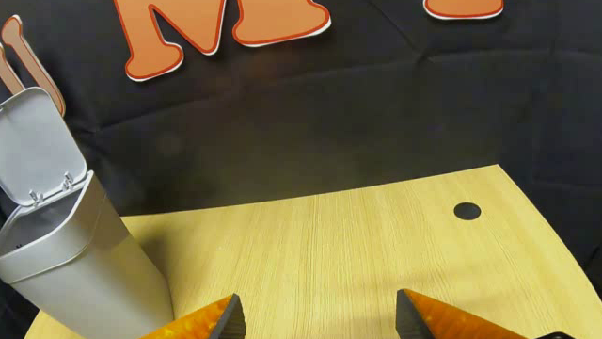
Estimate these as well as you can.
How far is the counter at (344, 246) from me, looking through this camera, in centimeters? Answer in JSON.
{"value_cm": 55.5}
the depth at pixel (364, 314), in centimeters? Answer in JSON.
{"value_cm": 42.1}
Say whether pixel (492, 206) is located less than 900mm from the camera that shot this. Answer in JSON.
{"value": true}
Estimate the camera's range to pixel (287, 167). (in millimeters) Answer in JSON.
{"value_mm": 613}
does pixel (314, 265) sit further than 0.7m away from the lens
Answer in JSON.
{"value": false}
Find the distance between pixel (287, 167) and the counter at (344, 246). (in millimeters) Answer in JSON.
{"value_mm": 212}
